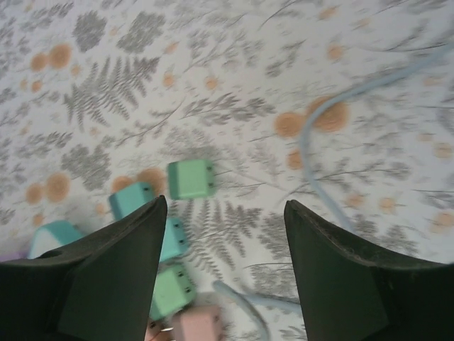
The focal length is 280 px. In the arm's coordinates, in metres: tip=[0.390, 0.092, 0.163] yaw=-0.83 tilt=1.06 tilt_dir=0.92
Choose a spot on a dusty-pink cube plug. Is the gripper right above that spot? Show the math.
Dusty-pink cube plug: pixel (197, 323)
Going straight down, the gripper lands at: (271, 210)
Error right in the picture ~ -0.071 m
Error up in the picture ~ -0.111 m
Picture right, in the arm's axes = (cos(yaw), sin(yaw)) = (cos(-0.83), sin(-0.83)) = (0.675, -0.738)
Picture up, in the arm's axes = (-sin(yaw), cos(yaw)) = (0.738, 0.675)
Move = error right * picture right + error up * picture up = -0.071 * (0.675, -0.738) + (-0.111) * (0.738, 0.675) = (-0.130, -0.023) m
Target = tip + move = (0.390, 0.092) + (-0.130, -0.023) = (0.260, 0.069) m
Distance to move = sqrt((-0.130)**2 + (-0.023)**2) = 0.132 m
Lined up (within 0.02 m)? 0.132 >= 0.02, so no
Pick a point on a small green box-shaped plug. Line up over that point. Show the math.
Small green box-shaped plug: pixel (191, 177)
Going straight down, the gripper lands at: (271, 210)
Error right in the picture ~ -0.079 m
Error up in the picture ~ 0.034 m
Picture right, in the arm's axes = (cos(yaw), sin(yaw)) = (cos(-0.83), sin(-0.83)) = (0.675, -0.738)
Picture up, in the arm's axes = (-sin(yaw), cos(yaw)) = (0.738, 0.675)
Move = error right * picture right + error up * picture up = -0.079 * (0.675, -0.738) + 0.034 * (0.738, 0.675) = (-0.028, 0.081) m
Target = tip + move = (0.390, 0.092) + (-0.028, 0.081) = (0.362, 0.173) m
Distance to move = sqrt((-0.028)**2 + 0.081**2) = 0.086 m
Lined up already (within 0.02 m)? 0.086 >= 0.02, so no
